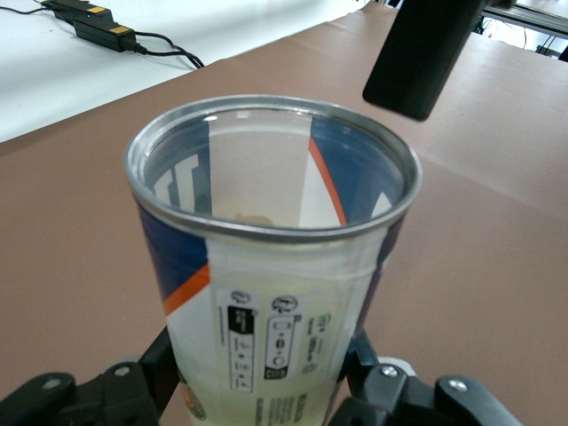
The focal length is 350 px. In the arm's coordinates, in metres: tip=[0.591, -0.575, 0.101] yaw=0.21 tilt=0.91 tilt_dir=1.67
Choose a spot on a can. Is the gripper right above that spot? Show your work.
Can: pixel (266, 266)
Spot straight below the gripper: (253, 415)
Error right in the image ≈ -0.006 m, after correcting for the viewing angle (in raw pixels, the point is right of the landing spot)
Error up in the image ≈ -0.025 m, after correcting for the viewing angle (in raw pixels, the point is above the landing spot)
Image right, in the arm's axes = (cos(yaw), sin(yaw)) = (cos(0.21), sin(0.21)) = (0.978, 0.208)
Image up, in the arm's axes = (-sin(yaw), cos(yaw)) = (-0.208, 0.978)
Move = error right × image right + error up × image up = -0.006 × (0.978, 0.208) + (-0.025) × (-0.208, 0.978) = (-0.001, -0.026) m
Goal = tip + move = (0.591, -0.575) + (-0.001, -0.026) = (0.590, -0.601) m
Distance to move = √((-0.001)² + (-0.026)²) = 0.026 m
Lined up (within 0.02 m)? 0.026 ≥ 0.02, so no
